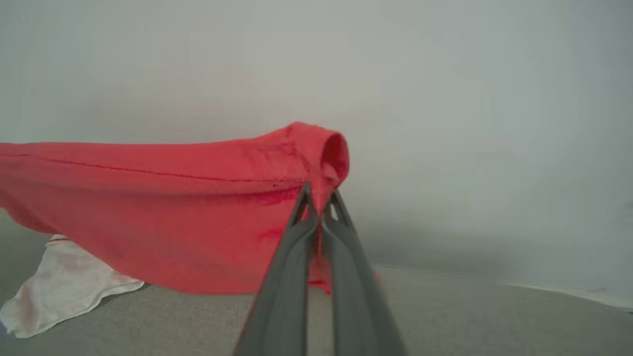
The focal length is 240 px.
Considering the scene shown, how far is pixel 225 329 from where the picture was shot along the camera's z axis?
0.231 m

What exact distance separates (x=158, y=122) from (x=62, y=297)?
225mm

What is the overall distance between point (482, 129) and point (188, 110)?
1.141 feet

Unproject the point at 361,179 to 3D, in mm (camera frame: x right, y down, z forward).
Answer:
(63, 5, 331)

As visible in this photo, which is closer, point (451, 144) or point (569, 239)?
point (451, 144)

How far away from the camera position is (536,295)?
275mm

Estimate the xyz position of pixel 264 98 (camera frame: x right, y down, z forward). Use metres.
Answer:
(-0.062, -0.093, 0.291)

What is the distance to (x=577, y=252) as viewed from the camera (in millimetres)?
364

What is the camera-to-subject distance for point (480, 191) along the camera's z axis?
313 mm

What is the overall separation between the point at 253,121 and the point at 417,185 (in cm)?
22.7

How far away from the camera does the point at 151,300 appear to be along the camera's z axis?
255 mm

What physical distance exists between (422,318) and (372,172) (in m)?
0.173

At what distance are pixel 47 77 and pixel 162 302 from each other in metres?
0.320

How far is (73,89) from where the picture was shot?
0.298 m

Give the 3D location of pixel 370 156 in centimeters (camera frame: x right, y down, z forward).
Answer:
(6.8, -2.4, 30.4)

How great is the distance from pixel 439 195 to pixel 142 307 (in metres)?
0.378

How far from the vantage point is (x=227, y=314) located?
242mm

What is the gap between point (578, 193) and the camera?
0.950 ft

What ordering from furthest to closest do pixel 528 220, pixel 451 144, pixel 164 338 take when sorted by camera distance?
1. pixel 528 220
2. pixel 451 144
3. pixel 164 338

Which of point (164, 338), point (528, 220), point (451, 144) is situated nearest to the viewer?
point (164, 338)

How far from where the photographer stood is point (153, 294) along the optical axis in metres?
0.260

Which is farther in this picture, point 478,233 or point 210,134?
point 478,233

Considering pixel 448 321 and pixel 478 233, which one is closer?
pixel 448 321
